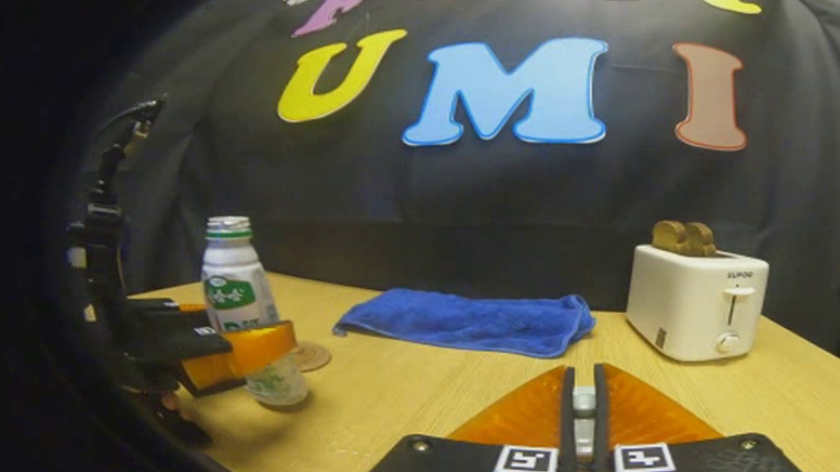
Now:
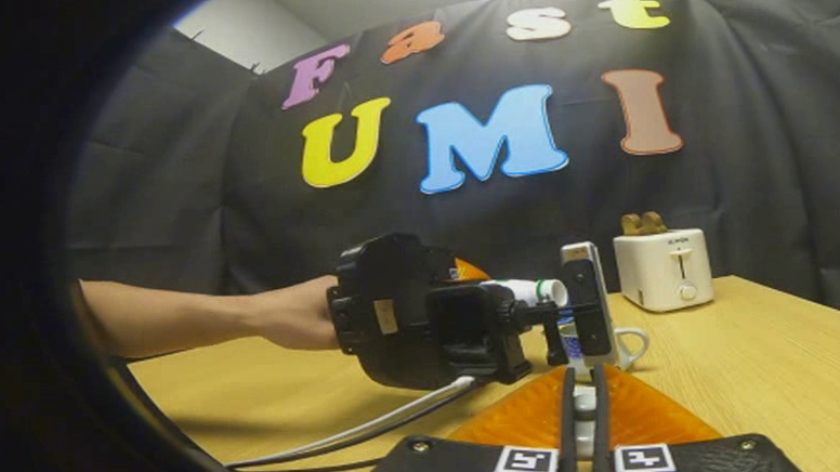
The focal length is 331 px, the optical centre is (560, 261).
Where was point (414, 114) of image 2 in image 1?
[427, 50]
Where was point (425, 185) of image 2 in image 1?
[410, 134]
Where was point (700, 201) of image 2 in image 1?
[747, 218]
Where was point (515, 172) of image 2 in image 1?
[531, 136]
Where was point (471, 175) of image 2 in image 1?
[472, 131]
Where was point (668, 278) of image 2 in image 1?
[709, 322]
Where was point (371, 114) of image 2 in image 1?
[379, 45]
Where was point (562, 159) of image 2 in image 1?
[596, 131]
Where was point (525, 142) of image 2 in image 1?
[555, 102]
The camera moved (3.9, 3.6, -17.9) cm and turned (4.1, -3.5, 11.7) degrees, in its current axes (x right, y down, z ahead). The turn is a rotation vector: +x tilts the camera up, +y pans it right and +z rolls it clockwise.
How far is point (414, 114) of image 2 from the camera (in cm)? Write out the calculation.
In image 1: (427, 50)
Lens distortion: too large to triangulate
Depth ≈ 69.8 cm
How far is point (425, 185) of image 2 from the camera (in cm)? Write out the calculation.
In image 1: (410, 134)
Lens distortion: too large to triangulate
Depth ≈ 70.6 cm
